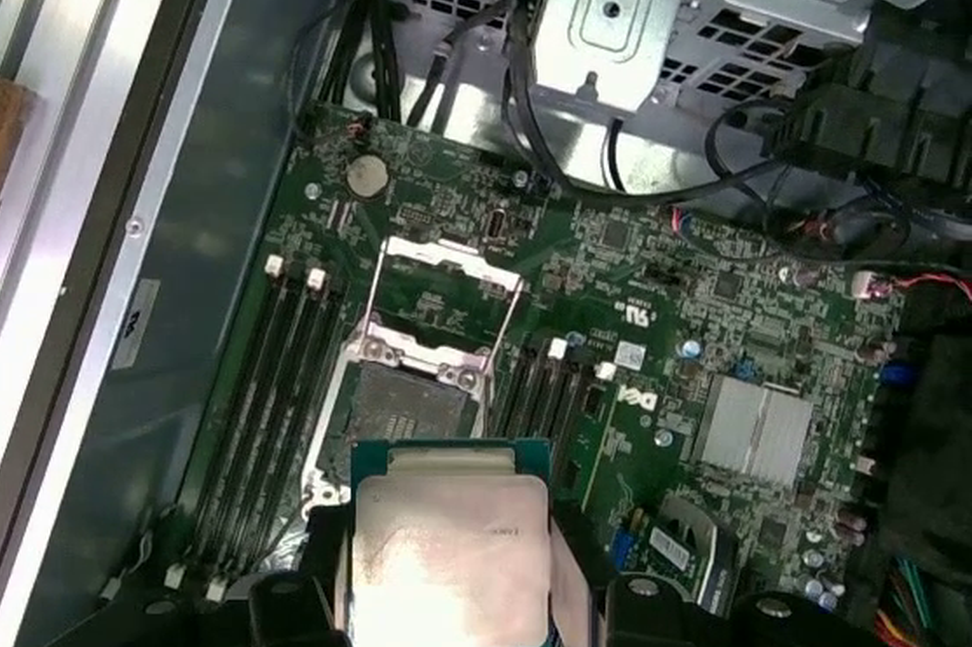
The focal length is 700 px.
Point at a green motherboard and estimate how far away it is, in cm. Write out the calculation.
Location: (698, 386)
Opposite edges: (233, 327), (843, 512)
Apparent size = sqrt((843 - 233)**2 + (512 - 327)**2) = 637 px
Real size ~ 30.0 cm
Depth = focal length * real size / apparent size = 700 * 30.0 / 637 = 33.0 cm
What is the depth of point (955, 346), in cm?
29.8
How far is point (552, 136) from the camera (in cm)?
35.3
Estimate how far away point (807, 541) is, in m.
0.321
